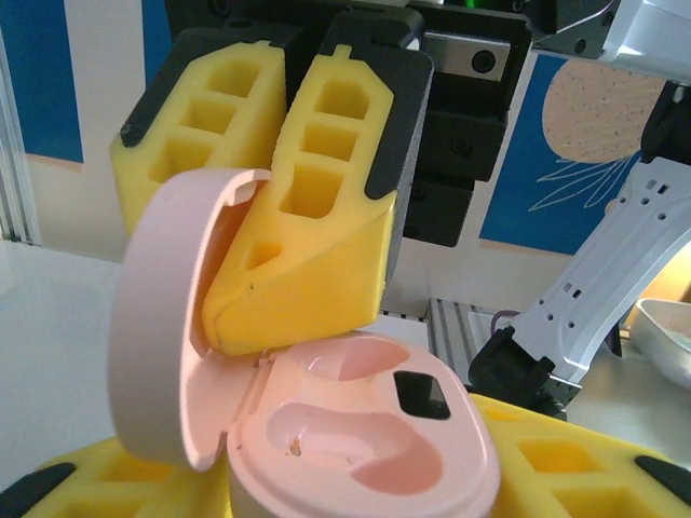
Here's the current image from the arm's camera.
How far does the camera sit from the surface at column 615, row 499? 57 millimeters.
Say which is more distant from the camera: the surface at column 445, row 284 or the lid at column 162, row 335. The surface at column 445, row 284.
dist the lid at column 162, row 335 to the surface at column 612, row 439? 69 millimeters.
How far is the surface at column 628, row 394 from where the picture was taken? 588 millimeters.
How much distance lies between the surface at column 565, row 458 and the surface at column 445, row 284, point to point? 668 millimeters.
